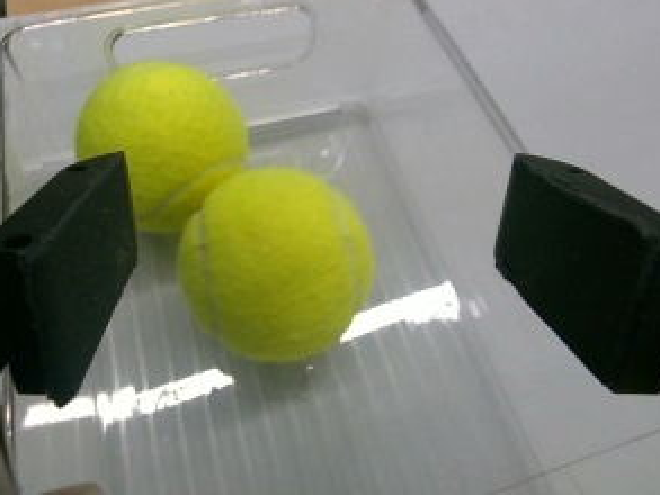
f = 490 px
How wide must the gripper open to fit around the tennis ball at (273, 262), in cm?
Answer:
Around 5.9 cm, I'd say.
